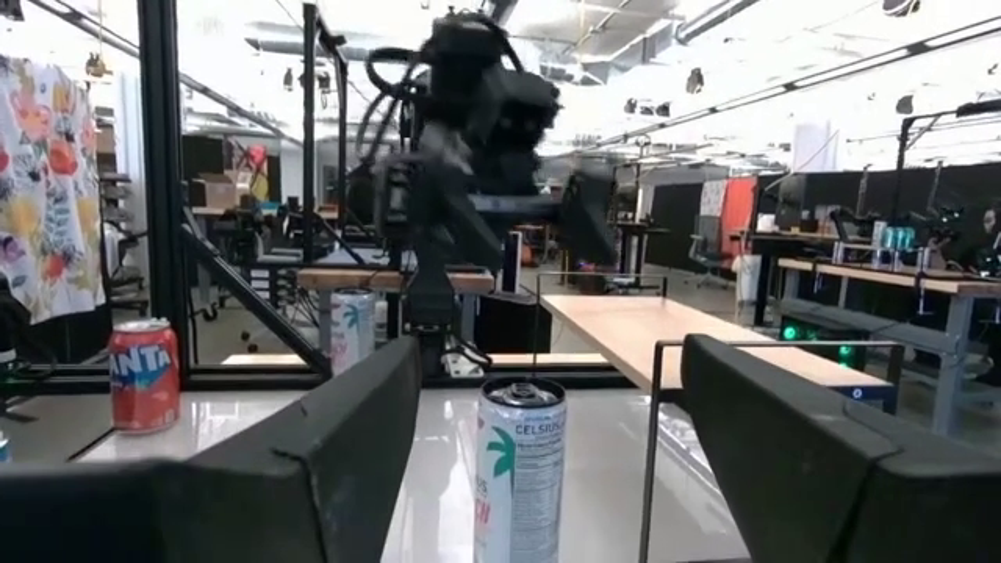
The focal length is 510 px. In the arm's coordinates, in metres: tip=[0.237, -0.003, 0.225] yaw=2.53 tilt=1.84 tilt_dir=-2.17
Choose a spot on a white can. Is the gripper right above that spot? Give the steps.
White can: at (520, 468)
Going straight down, the gripper lands: below the picture
Error right in the picture ≈ 0.006 m
Error up in the picture ≈ 0.179 m
Picture right, in the arm's axes = (cos(yaw), sin(yaw)) = (cos(2.53), sin(2.53)) = (-0.819, 0.574)
Picture up, in the arm's axes = (-sin(yaw), cos(yaw)) = (-0.574, -0.819)
Move = error right × picture right + error up × picture up = 0.006 × (-0.819, 0.574) + 0.179 × (-0.574, -0.819) = (-0.108, -0.143) m
New position = tip + move = (0.237, -0.003) + (-0.108, -0.143) = (0.129, -0.146) m
Distance to move = √((-0.108)² + (-0.143)²) = 0.179 m
Lined up (within 0.02 m)? 0.179 ≥ 0.02, so no
